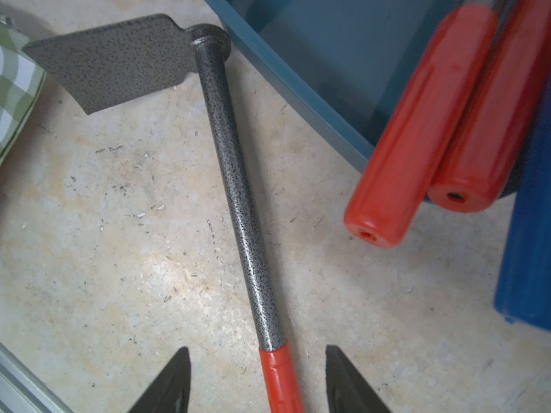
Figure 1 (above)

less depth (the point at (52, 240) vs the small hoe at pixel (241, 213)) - The small hoe at pixel (241, 213).
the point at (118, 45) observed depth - 16.0 cm.
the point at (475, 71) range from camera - 10.9 cm.
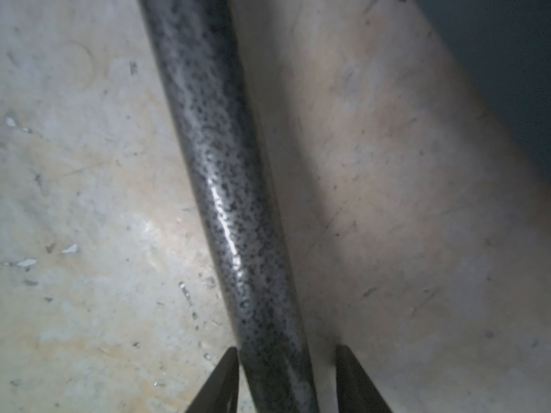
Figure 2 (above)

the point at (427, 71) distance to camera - 7.1 cm.
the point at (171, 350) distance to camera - 9.9 cm.
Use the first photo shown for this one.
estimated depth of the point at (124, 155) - 21.3 cm.
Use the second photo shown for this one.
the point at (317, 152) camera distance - 7.9 cm.
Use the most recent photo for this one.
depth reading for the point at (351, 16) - 7.2 cm.
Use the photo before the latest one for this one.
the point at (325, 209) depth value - 19.6 cm.
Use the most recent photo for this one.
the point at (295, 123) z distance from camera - 7.9 cm.
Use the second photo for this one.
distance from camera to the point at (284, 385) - 7.3 cm.
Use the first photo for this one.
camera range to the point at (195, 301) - 20.1 cm.
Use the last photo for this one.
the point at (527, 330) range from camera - 7.7 cm.
